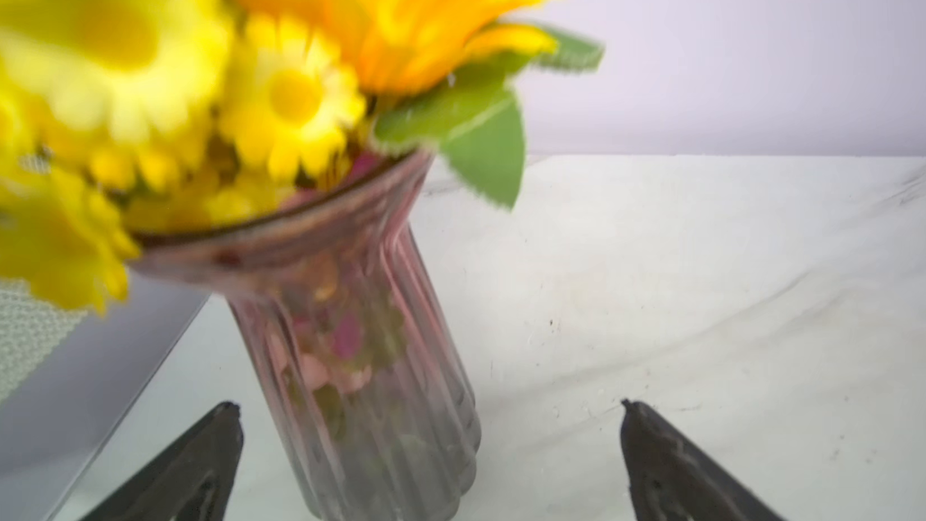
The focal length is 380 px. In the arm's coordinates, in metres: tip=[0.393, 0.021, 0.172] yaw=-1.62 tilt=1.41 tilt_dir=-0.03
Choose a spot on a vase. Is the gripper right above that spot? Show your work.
Vase: at (326, 353)
Where the gripper would land: below the image
Gap right in the image ≈ -0.033 m
Gap up in the image ≈ 0.022 m
Image right, in the arm's axes = (cos(yaw), sin(yaw)) = (cos(-1.62), sin(-1.62)) = (-0.049, -0.999)
Image up, in the arm's axes = (-sin(yaw), cos(yaw)) = (0.999, -0.049)
Move = gap right × image right + gap up × image up = -0.033 × (-0.049, -0.999) + 0.022 × (0.999, -0.049) = (0.024, 0.032) m
New position = tip + move = (0.393, 0.021) + (0.024, 0.032) = (0.417, 0.053) m
Length of the move = √(0.024² + 0.032²) = 0.040 m
Lined up (within 0.02 m)? 0.040 ≥ 0.02, so no
